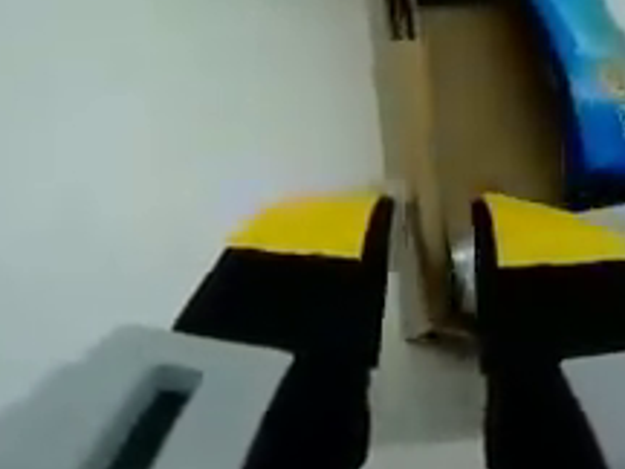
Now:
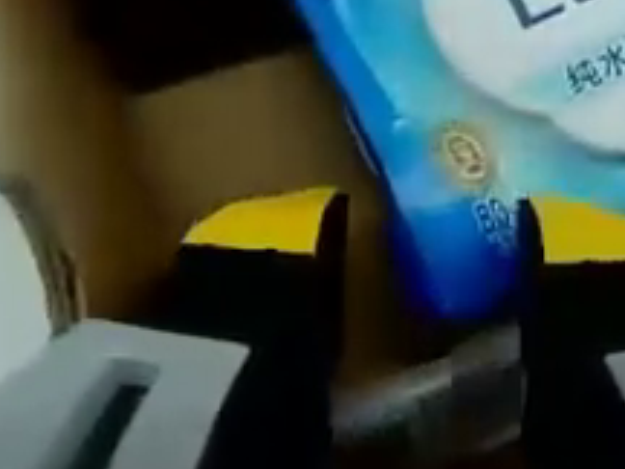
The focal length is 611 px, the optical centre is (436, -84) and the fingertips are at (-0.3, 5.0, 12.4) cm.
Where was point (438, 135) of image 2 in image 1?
[601, 64]
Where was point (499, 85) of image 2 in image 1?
out of view
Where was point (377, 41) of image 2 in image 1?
[568, 3]
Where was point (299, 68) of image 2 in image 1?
[508, 17]
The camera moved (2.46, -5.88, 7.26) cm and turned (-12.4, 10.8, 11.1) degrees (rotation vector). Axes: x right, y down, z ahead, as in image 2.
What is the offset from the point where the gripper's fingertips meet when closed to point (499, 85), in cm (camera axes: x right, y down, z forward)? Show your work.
Same point in image 1: out of view, so can't triangulate
Depth by eye ≈ 13.4 cm
Right of the camera = (x − centre x) × depth ÷ focal length = (499 − 436) × 13.4 ÷ 611 = 1.4 cm
Down from the camera = (y − centre y) × depth ÷ focal length = (85 − (-84)) × 13.4 ÷ 611 = 3.7 cm
Offset = (right, down, depth) − fingertips = (1.4, 3.7, 13.4) − (-0.3, 5.0, 12.4) = (1.7, -1.3, 1.0) cm
Is that point where the fingertips would close? maybe
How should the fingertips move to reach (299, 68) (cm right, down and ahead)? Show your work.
Same point in image 1: (508, 17)
Lens distortion: small
Corrected for the turn = (508, 17) rotated by (12.4, -10.8, -11.1) degrees = (398, -120)
Shift in y = -120 − 68 = -188 px
Pixels from centre = -120 − (-84) = -36 px
Depth = (focal length × move down − pixels from centre × move ahead) ÷ shift = (611 × (-5.88) − (-36) × 7.26) ÷ (-188) = (-3592.68 − (-261.36)) ÷ (-188) = -3331.32 ÷ (-188) = 17.7 cm
Right of the camera ≈ -4.1 cm
Down from the camera ≈ 4.6 cm
Offset = (right, down, depth) − fingertips = (-4.1, 4.6, 17.7) − (-0.3, 5.0, 12.4) = (-3.8, -0.4, 5.3) cm
Is that point where the fingertips would close? no
